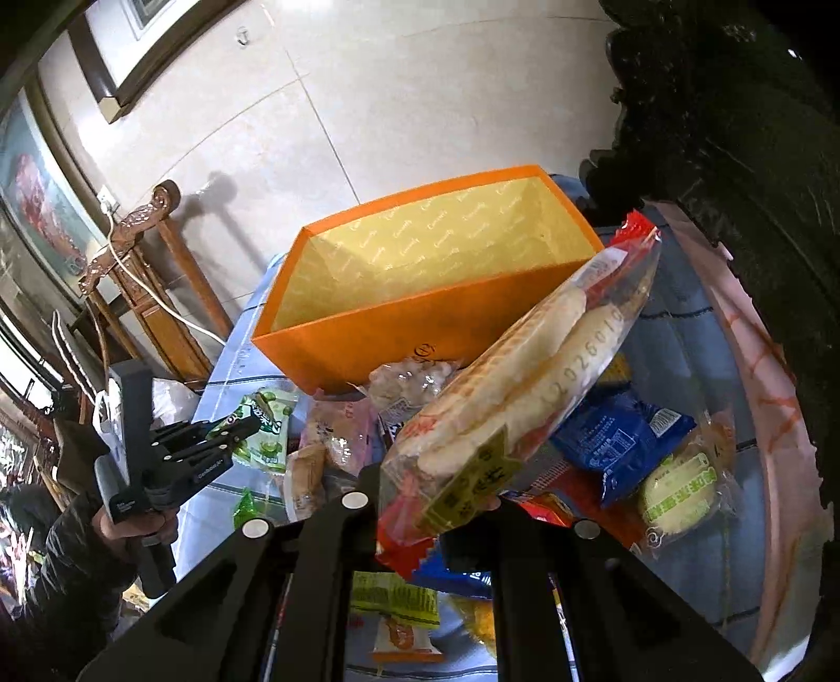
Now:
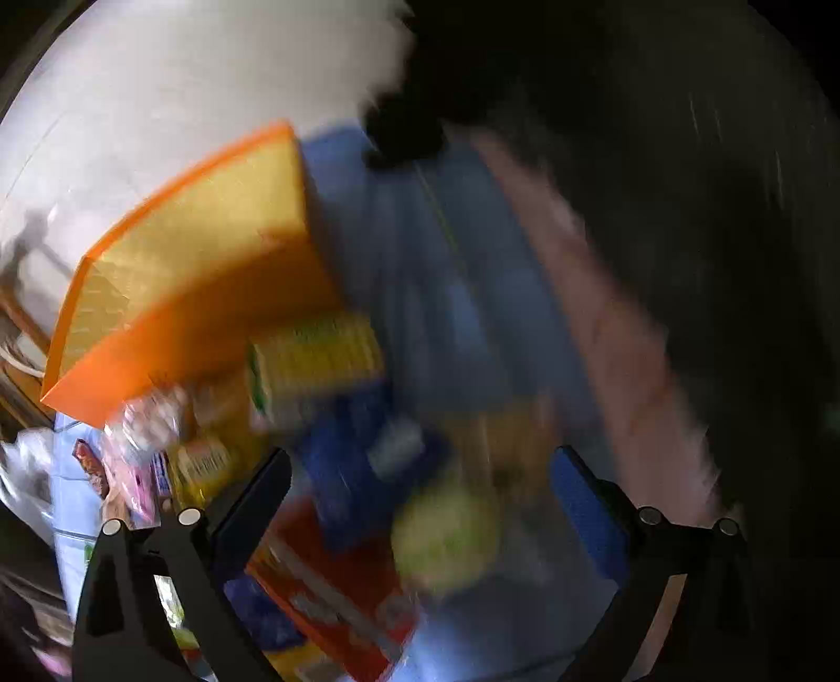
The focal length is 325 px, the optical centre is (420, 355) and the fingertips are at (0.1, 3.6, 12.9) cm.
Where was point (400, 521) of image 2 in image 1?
[654, 477]
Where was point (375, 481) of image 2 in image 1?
[653, 437]
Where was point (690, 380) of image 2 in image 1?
[808, 416]
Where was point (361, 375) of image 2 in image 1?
[616, 374]
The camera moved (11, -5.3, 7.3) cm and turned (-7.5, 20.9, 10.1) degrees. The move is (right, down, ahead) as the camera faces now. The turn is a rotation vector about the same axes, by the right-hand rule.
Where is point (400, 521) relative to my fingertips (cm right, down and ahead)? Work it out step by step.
Match in image 1: (654, 477)
Lens distortion: noticeable, but triangulation still works here
With the camera's turn undone = (654, 477) rotated by (7.5, -20.9, -10.1) degrees = (513, 390)
Disparity in y = 390 − 521 = -131 px
Pixels from centre = 390 − 355 = 35 px
Depth = (focal length × move down − pixels from centre × move ahead) / disparity = (325 × (-5.3) − 35 × 7.3) / (-131) = (-1722.5 − 255.5) / (-131) = -1978 / (-131) = 15.1 cm
Right of the camera ≈ -1.0 cm
Down from the camera ≈ 8.6 cm
From the fingertips = (right, down, depth) − fingertips = (-1.0, 8.6, 15.1) − (0.1, 3.6, 12.9) = (-1.1, 5.0, 2.2) cm
Would closing now pinch that exact spot? no
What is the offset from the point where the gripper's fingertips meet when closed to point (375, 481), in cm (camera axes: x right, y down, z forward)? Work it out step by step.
Match in image 1: (653, 437)
Lens distortion: too large to triangulate
Estimated depth ≈ 14.9 cm
Right of the camera ≈ -2.2 cm
Down from the camera ≈ 6.2 cm
From the fingertips = (right, down, depth) − fingertips = (-2.2, 6.2, 14.9) − (0.1, 3.6, 12.9) = (-2.3, 2.6, 2.0) cm
Would closing now pinch that exact spot? no
